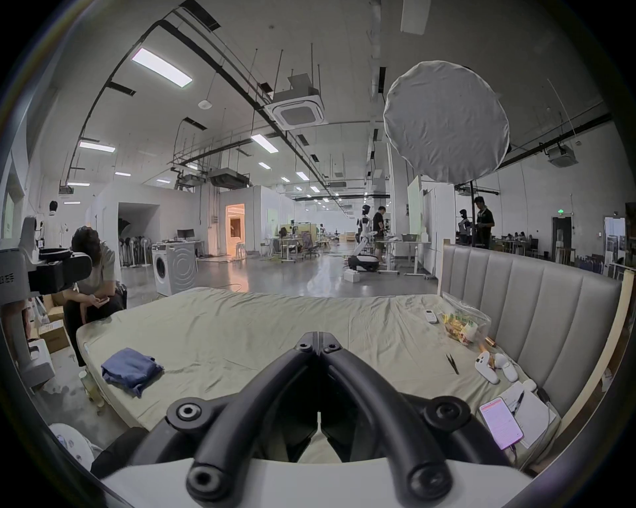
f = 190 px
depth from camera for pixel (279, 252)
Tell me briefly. Close to 702 centimeters.
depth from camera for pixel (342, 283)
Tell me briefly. Close to 332 centimeters.
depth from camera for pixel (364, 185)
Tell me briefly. Close to 754 centimeters.
